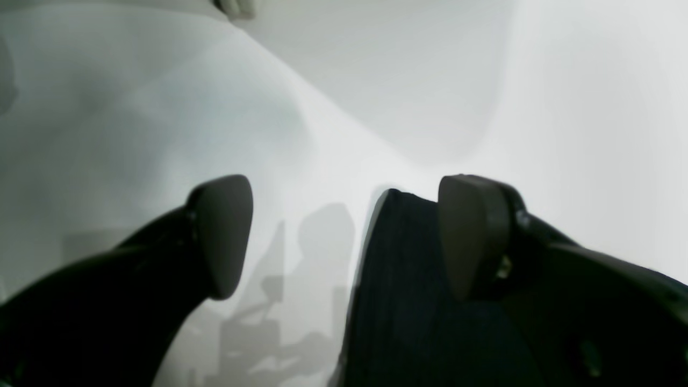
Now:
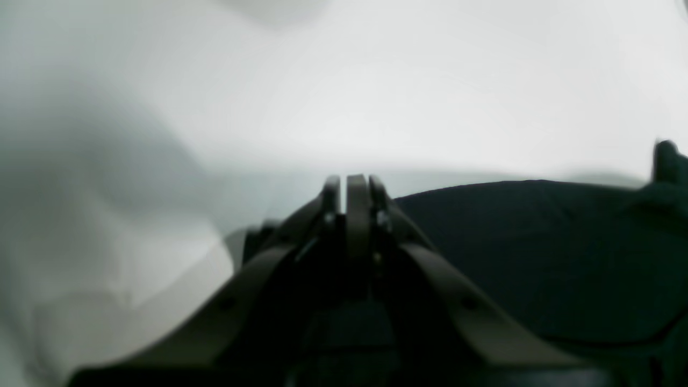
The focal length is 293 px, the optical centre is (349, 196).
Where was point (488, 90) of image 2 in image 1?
[637, 250]
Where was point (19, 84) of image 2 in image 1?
[172, 181]
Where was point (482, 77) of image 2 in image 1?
[633, 234]
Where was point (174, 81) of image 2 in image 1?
[313, 200]
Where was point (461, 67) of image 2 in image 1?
[612, 221]
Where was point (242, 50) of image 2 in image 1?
[384, 176]
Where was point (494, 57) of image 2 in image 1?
[650, 213]
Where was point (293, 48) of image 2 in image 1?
[435, 180]
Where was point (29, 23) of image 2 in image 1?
[195, 123]
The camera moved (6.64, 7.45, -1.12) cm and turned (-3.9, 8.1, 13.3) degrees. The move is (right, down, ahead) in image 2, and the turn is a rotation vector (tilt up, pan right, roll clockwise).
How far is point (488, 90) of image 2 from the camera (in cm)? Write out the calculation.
Same point in image 1: (637, 250)
Lens distortion: small
Without the rotation = (637, 250) rotated by (3.9, -8.1, -13.3) degrees = (567, 170)
Parallax in y = 170 − 90 = 80 px
Pixels from centre = 170 − 196 = -26 px
Depth = (focal length × move down − pixels from centre × move ahead) ÷ parallax = (293 × 7.45 − (-26) × (-1.12)) ÷ 80 = (2182.85 − 29.12) ÷ 80 = 2153.73 ÷ 80 = 26.9 cm
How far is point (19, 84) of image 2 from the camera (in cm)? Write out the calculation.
Same point in image 1: (172, 181)
Lens distortion: too large to triangulate
Depth by eye ≈ 16.9 cm
